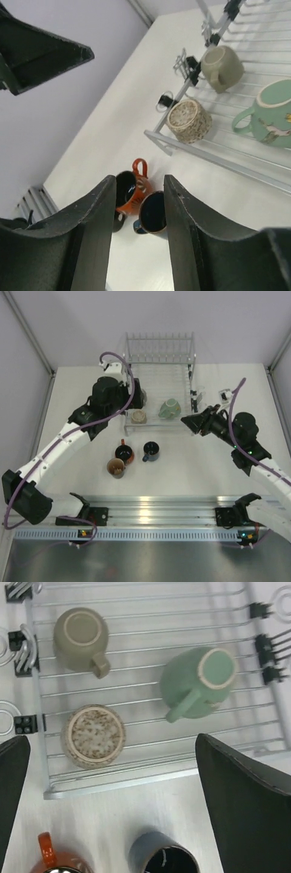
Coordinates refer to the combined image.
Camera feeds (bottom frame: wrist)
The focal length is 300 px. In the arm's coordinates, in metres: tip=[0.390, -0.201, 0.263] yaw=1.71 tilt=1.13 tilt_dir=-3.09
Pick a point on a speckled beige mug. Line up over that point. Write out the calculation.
Speckled beige mug: at (94, 736)
Spot straight below the gripper: (85, 762)
Gap right in the picture ≈ 0.009 m
Gap up in the picture ≈ 0.026 m
Picture right, in the arm's axes = (cos(yaw), sin(yaw)) = (cos(1.71), sin(1.71)) = (-0.139, 0.990)
Picture up, in the arm's axes = (-sin(yaw), cos(yaw)) = (-0.990, -0.139)
Move = gap right * picture right + gap up * picture up = 0.009 * (-0.139, 0.990) + 0.026 * (-0.990, -0.139) = (-0.027, 0.005) m
Goal = tip + move = (0.390, -0.201) + (-0.027, 0.005) = (0.363, -0.196) m
Length of the move = sqrt((-0.027)^2 + 0.005^2) = 0.027 m
Lined up to begin with (within 0.02 m)? 0.027 >= 0.02, so no
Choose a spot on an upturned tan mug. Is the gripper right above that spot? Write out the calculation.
Upturned tan mug: at (80, 638)
Spot straight below the gripper: (85, 762)
Gap right in the picture ≈ -0.009 m
Gap up in the picture ≈ 0.129 m
Picture right, in the arm's axes = (cos(yaw), sin(yaw)) = (cos(1.71), sin(1.71)) = (-0.139, 0.990)
Picture up, in the arm's axes = (-sin(yaw), cos(yaw)) = (-0.990, -0.139)
Move = gap right * picture right + gap up * picture up = -0.009 * (-0.139, 0.990) + 0.129 * (-0.990, -0.139) = (-0.126, -0.027) m
Goal = tip + move = (0.390, -0.201) + (-0.126, -0.027) = (0.264, -0.228) m
Length of the move = sqrt((-0.126)^2 + (-0.027)^2) = 0.129 m
Lined up (within 0.02 m)? 0.129 >= 0.02, so no
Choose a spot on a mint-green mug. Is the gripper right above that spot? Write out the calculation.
Mint-green mug: at (198, 680)
Spot straight below the gripper: (85, 762)
Gap right in the picture ≈ 0.118 m
Gap up in the picture ≈ 0.085 m
Picture right, in the arm's axes = (cos(yaw), sin(yaw)) = (cos(1.71), sin(1.71)) = (-0.139, 0.990)
Picture up, in the arm's axes = (-sin(yaw), cos(yaw)) = (-0.990, -0.139)
Move = gap right * picture right + gap up * picture up = 0.118 * (-0.139, 0.990) + 0.085 * (-0.990, -0.139) = (-0.101, 0.105) m
Goal = tip + move = (0.390, -0.201) + (-0.101, 0.105) = (0.289, -0.096) m
Length of the move = sqrt((-0.101)^2 + 0.105^2) = 0.146 m
Lined up (within 0.02 m)? 0.146 >= 0.02, so no
